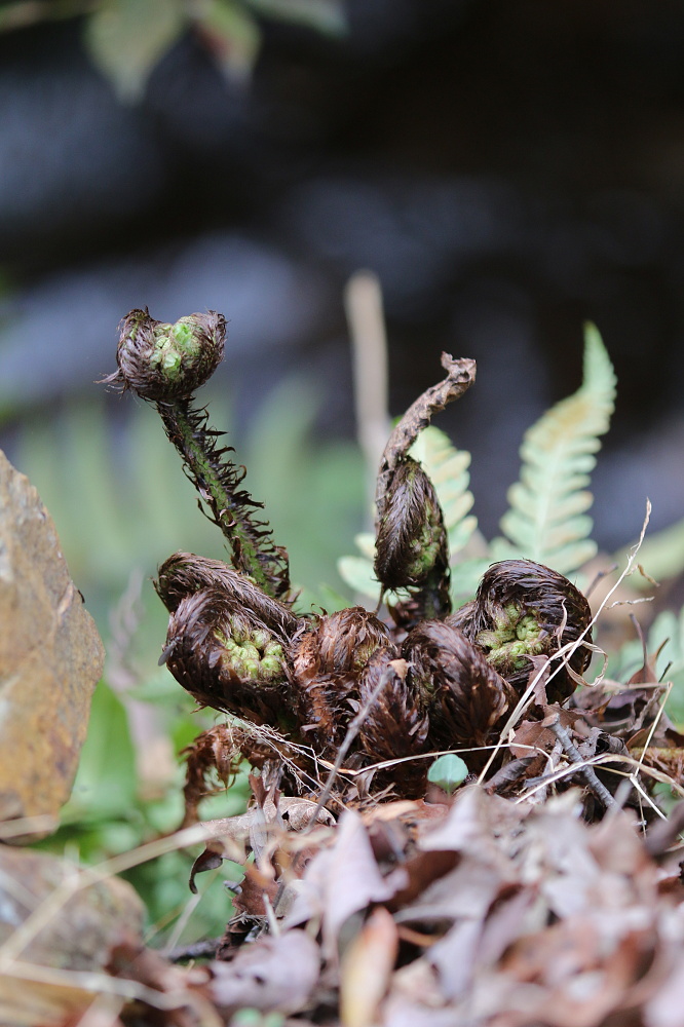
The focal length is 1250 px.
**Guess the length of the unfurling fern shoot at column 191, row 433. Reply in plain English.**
I'd guess 6.8 cm.

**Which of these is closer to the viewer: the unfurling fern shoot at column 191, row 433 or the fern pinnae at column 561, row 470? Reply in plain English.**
That would be the unfurling fern shoot.

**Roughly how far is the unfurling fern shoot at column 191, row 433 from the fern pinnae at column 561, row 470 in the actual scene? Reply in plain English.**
14.9 cm

